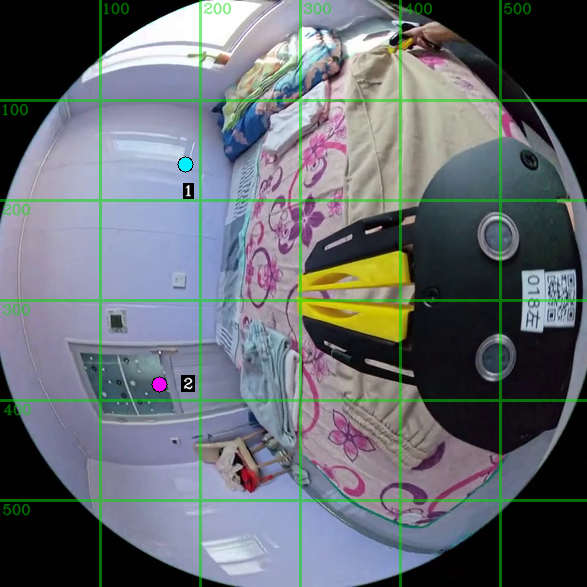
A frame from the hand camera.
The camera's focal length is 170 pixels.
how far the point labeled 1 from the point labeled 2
Around 2938 millimetres, point to point.
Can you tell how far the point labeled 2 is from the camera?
1697 millimetres from the camera.
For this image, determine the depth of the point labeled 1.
Its depth is about 1507 millimetres.
